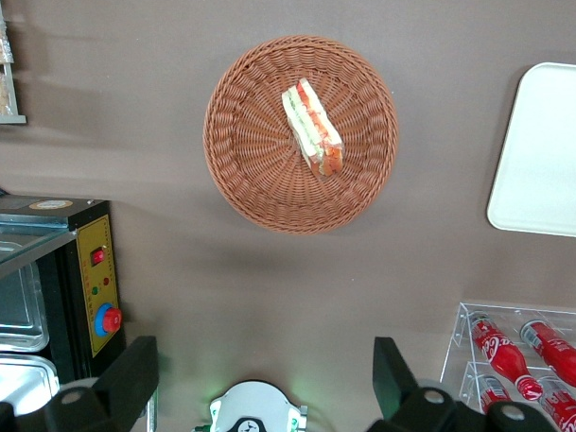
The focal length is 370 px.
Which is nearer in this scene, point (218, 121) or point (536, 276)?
point (218, 121)

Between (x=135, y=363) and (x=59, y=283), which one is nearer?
(x=135, y=363)

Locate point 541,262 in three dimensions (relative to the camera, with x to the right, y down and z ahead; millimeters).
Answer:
(451, 83, 637)

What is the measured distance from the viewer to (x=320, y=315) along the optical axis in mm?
692

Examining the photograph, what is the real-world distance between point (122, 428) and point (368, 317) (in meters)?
0.617

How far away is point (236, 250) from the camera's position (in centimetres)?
66.6

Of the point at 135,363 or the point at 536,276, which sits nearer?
the point at 135,363

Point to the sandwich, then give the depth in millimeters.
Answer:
(312, 130), 496 millimeters

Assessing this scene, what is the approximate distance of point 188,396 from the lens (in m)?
0.762

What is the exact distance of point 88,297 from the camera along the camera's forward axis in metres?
0.593

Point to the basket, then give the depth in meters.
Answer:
[247,154], 0.608 meters

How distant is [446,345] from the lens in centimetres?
69.3

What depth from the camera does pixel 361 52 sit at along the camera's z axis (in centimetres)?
56.5

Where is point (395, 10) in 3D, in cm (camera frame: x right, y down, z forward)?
(16.1, -30.5, 54.7)

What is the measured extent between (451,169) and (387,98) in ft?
0.568

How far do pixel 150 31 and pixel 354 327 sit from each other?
615 mm

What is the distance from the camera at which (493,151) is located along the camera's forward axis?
1.941 feet

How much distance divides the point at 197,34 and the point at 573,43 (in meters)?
0.567

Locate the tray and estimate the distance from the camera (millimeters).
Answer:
(549, 154), 586 millimeters

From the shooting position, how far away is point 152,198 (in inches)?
25.57
